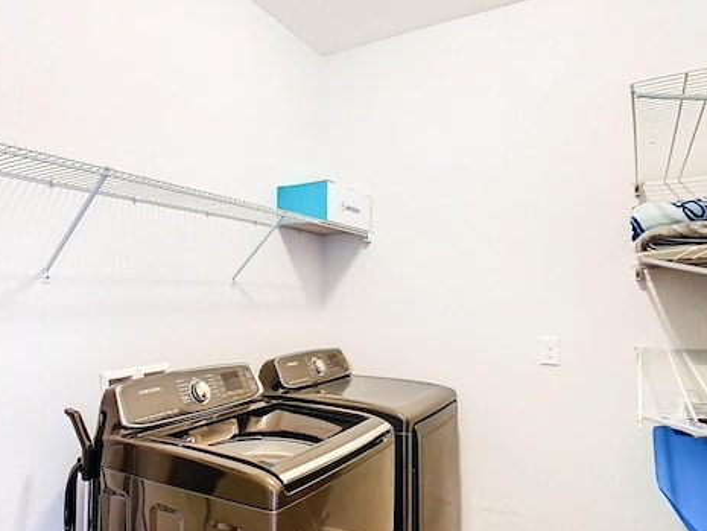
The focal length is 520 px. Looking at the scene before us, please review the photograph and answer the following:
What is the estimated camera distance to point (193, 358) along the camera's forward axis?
6.15 ft

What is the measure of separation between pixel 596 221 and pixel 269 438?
1.52 meters

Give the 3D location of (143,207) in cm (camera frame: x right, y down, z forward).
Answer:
(-70, -19, 171)

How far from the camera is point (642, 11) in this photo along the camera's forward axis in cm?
210

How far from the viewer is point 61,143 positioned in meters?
1.46

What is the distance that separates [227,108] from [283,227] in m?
0.58

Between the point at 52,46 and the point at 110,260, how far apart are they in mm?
624

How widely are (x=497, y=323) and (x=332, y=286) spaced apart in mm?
852

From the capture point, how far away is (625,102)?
6.86 ft

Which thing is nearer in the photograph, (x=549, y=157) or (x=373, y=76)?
(x=549, y=157)

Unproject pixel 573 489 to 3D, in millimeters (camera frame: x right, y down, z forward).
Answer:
(886, 903, 2079)

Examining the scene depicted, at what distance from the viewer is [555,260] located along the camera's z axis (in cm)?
217

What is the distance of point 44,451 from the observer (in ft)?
4.50

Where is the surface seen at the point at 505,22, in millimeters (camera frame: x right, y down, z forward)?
(659, -1059, 2348)

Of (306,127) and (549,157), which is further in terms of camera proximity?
(306,127)

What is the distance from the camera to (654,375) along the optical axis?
69.6 inches

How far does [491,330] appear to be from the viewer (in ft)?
7.43

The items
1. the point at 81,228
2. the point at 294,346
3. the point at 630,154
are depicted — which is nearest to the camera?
the point at 81,228

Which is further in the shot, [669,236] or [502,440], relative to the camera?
[502,440]

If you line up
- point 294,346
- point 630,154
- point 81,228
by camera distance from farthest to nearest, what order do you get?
point 294,346, point 630,154, point 81,228

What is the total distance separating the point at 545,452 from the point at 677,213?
3.60 ft

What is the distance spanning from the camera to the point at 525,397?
2.18 m

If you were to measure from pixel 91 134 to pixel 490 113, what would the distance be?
1629 mm
